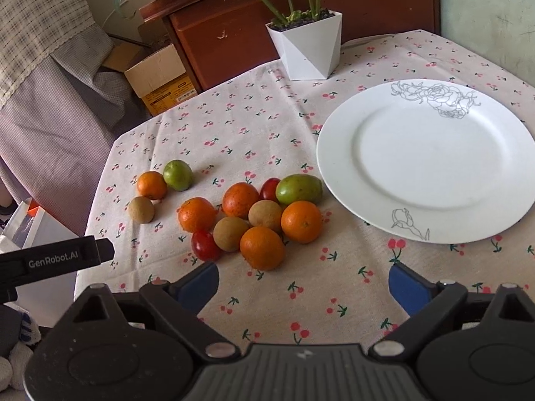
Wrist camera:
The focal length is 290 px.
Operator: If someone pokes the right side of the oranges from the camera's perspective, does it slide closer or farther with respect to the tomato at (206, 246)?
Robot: closer
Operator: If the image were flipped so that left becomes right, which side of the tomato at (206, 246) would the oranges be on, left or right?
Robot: left
